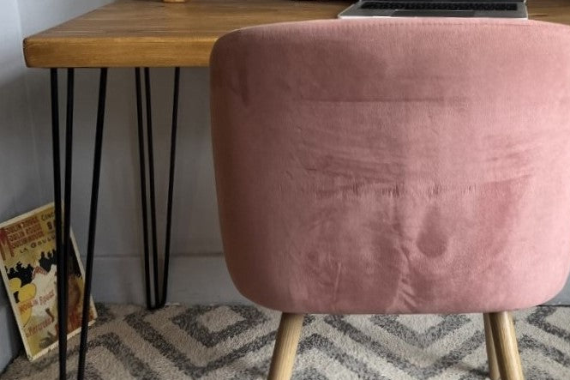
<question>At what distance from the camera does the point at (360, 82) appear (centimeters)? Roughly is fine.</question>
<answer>153 centimeters.</answer>
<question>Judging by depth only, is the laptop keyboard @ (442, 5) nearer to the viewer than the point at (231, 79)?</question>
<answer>Nope.</answer>
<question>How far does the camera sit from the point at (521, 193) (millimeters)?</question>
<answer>The camera is 1614 millimeters from the point at (521, 193).</answer>
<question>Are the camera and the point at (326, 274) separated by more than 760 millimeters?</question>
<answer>Yep.</answer>
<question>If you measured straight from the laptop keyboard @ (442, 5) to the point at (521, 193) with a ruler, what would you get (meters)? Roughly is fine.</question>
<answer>I get 0.58 meters.</answer>
